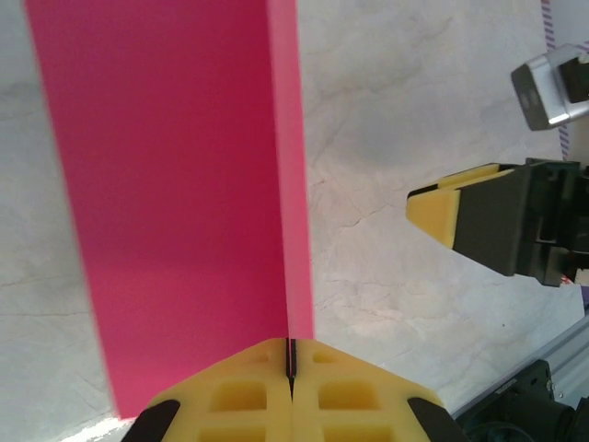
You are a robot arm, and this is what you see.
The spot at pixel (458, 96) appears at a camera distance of 44.4 centimeters.
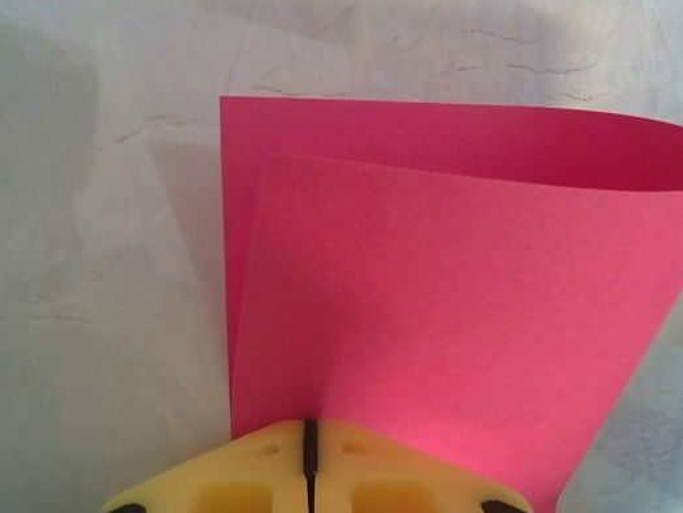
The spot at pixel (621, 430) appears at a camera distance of 17.0 centimeters.
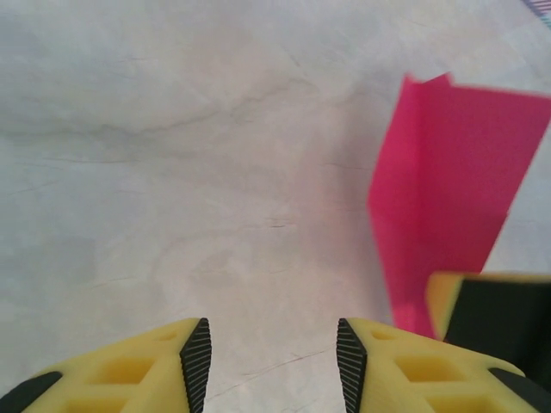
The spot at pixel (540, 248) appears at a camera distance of 39.3 centimeters.
